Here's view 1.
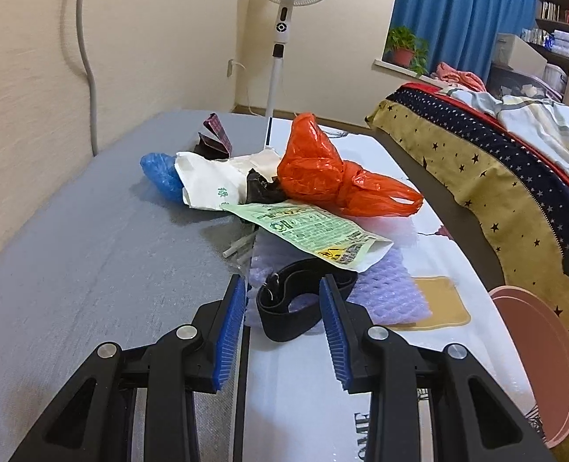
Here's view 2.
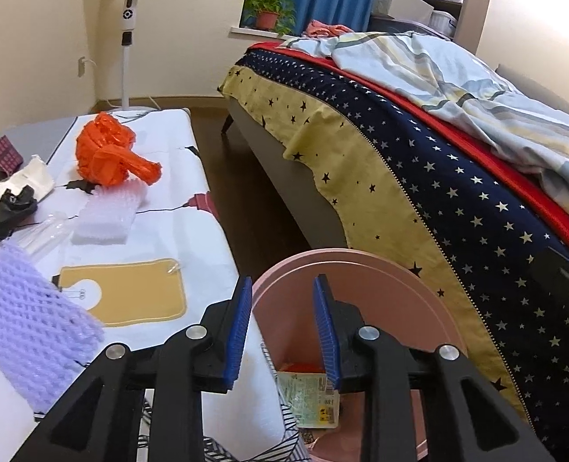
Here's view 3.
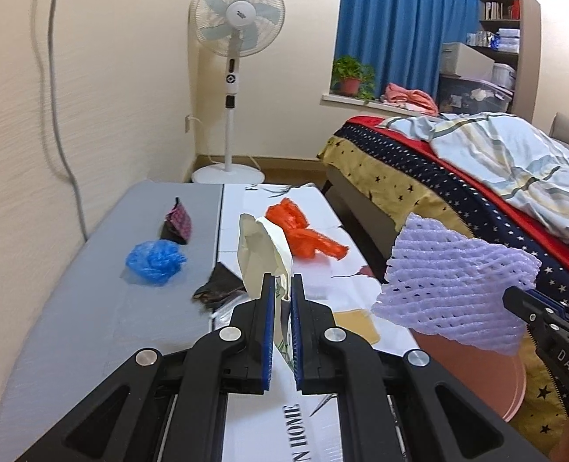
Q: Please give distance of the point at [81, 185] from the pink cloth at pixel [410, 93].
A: roughly 196.3 centimeters
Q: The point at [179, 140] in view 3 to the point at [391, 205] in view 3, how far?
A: roughly 91.2 centimeters
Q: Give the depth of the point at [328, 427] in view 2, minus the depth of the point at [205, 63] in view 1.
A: -35.1 centimeters
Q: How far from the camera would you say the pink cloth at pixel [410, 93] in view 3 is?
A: roughly 159.1 centimeters
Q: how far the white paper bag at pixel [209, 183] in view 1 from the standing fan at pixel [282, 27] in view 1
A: roughly 113.1 centimeters
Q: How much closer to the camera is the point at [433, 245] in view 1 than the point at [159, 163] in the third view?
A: 55.5 centimeters
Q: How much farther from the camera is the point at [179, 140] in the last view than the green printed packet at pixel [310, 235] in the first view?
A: 89.6 centimeters
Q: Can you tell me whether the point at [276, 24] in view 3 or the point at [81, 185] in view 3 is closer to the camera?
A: the point at [81, 185] in view 3
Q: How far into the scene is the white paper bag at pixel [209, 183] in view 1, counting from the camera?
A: roughly 24.6 centimeters
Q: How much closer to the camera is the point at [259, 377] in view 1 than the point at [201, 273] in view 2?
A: 6.5 centimeters
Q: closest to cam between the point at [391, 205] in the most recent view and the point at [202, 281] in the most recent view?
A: the point at [202, 281] in the most recent view
